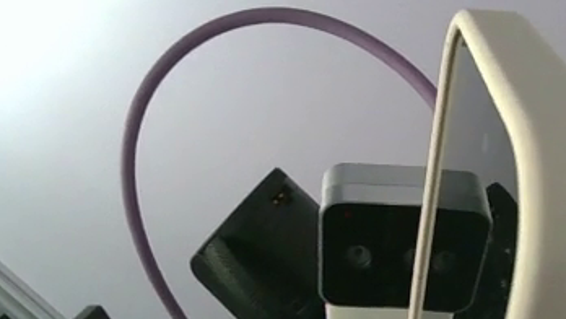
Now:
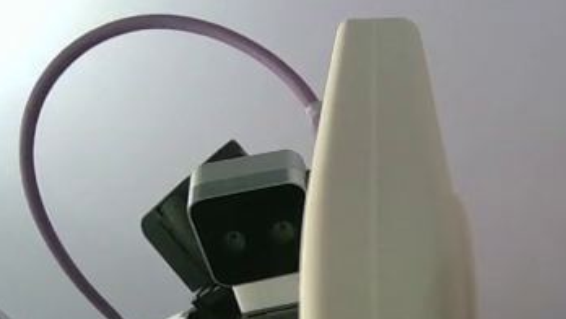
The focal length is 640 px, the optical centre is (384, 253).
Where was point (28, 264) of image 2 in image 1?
[53, 239]
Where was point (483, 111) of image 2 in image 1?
hidden
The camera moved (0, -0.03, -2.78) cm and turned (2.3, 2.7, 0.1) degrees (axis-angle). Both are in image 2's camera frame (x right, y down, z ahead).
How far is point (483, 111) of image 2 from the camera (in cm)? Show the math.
Match in image 1: hidden, so can't triangulate
Depth by eye ≈ 71.5 cm
